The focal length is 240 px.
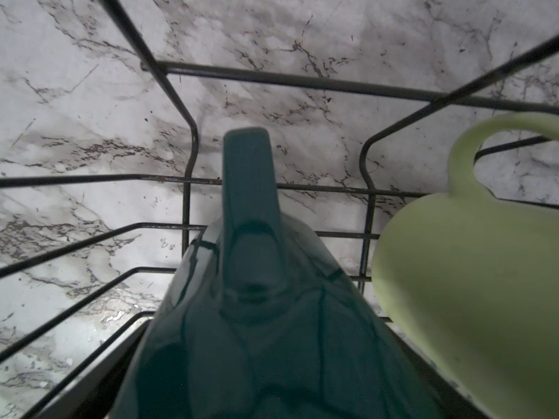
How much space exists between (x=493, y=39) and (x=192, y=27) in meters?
0.198

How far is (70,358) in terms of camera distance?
15.3 centimetres

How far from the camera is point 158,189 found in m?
0.145

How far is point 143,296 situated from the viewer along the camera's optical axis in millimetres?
155

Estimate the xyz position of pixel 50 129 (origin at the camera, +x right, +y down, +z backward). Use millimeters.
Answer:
(-139, -45, -129)

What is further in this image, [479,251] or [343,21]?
[343,21]

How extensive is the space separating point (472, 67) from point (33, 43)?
276mm

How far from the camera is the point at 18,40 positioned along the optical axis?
0.119m

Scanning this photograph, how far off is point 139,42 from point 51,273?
0.159 m

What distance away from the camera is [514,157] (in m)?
0.182

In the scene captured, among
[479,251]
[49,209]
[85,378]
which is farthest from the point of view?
[49,209]

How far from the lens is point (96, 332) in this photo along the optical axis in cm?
15.3

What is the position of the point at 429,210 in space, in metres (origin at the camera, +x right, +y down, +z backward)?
(0.077, 0.000, -0.127)

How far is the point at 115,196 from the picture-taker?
0.141 metres

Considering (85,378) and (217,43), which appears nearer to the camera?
(85,378)

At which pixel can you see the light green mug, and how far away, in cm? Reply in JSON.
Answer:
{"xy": [480, 290], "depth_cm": 8.9}

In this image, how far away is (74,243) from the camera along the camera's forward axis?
0.464ft

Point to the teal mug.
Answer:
[263,326]

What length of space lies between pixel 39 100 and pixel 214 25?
4.42 inches
